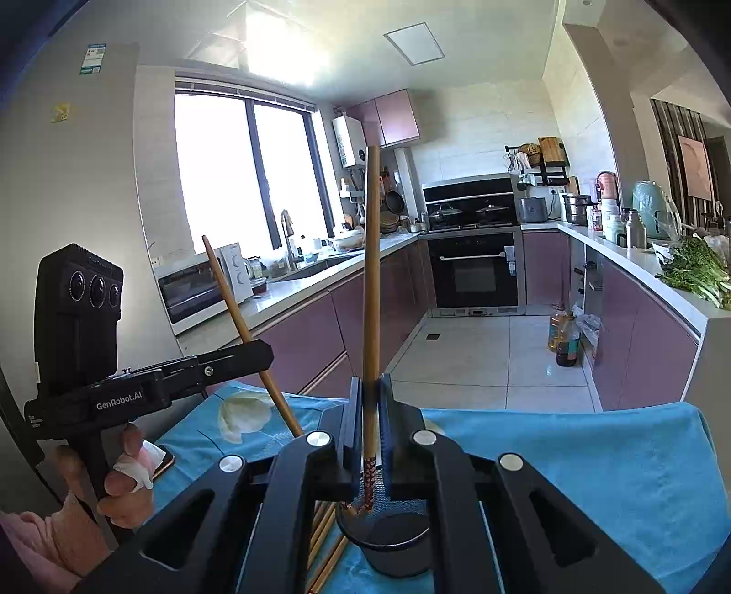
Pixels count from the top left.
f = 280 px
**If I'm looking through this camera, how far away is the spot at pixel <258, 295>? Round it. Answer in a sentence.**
By my estimate, the spot at pixel <258, 295> is 1.2 m from the camera.

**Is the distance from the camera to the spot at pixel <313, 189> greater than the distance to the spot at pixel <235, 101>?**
Yes.

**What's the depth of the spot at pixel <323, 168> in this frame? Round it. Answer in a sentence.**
The spot at pixel <323, 168> is at a depth of 2.3 m.

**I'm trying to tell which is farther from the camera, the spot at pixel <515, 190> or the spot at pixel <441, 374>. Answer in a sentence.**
Between the spot at pixel <515, 190> and the spot at pixel <441, 374>, the more distant from the lens is the spot at pixel <515, 190>.

